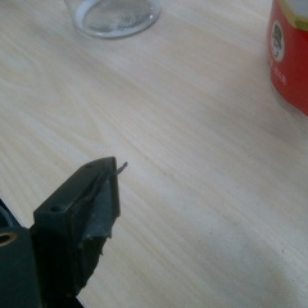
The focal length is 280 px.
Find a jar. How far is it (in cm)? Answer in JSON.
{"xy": [112, 13], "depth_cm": 25.6}
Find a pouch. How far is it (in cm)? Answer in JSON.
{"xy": [304, 58], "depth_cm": 13.9}
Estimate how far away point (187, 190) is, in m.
0.149
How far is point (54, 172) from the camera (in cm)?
16.2
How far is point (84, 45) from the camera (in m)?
0.229
